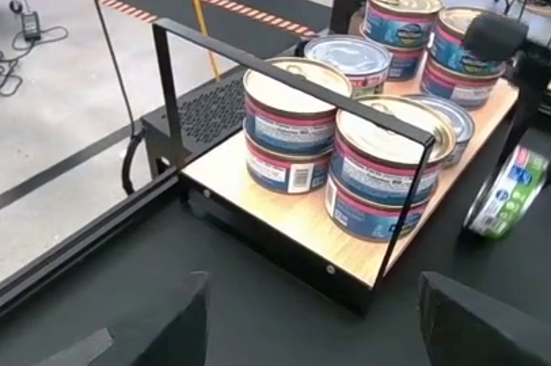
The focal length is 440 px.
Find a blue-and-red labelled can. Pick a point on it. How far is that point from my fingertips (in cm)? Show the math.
Where the fingertips would meet: pixel (313, 299), depth ≈ 11.0 cm
Blue-and-red labelled can: pixel (402, 7), depth ≈ 48.7 cm
Forward = object depth - fingertip depth = 48.7 - 11.0 = 37.7 cm
Right of the fingertips ≈ 13.5 cm
Down from the fingertips ≈ -25.9 cm
Straight-line distance = √(forward² + right² + down²) = √(37.7² + 13.5² + (-25.9)²) = 47.7 cm
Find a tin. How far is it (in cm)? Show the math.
Location: (510, 189)
Edges: (480, 235), (534, 154)
Apparent size = √((534 - 480)² + (235 - 154)²) = 97 px
Physical size ≈ 8.1 cm
Distance from the camera = focal length × physical size / apparent size = 440 × 8.1 / 97 = 36.7 cm
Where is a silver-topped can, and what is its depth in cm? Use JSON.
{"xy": [357, 56], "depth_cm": 43.7}
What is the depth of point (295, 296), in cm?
36.4
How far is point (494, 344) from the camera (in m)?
0.075
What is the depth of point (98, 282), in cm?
36.1
